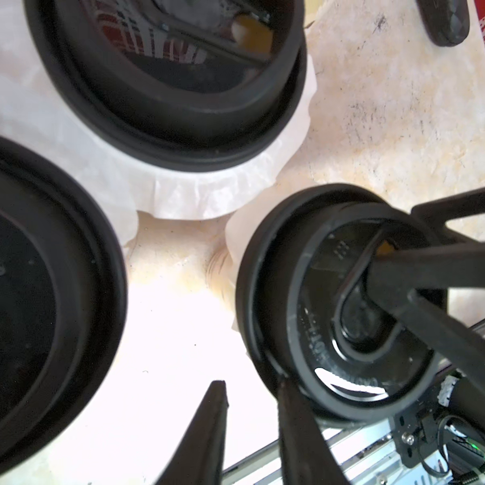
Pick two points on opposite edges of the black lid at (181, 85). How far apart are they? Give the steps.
True size ~ 6.8 cm
Edges: (55, 85), (303, 85)
Size in the image = 303 - 55 = 248 px
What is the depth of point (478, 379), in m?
0.078
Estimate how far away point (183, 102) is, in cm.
6.6
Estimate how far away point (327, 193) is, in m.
0.095
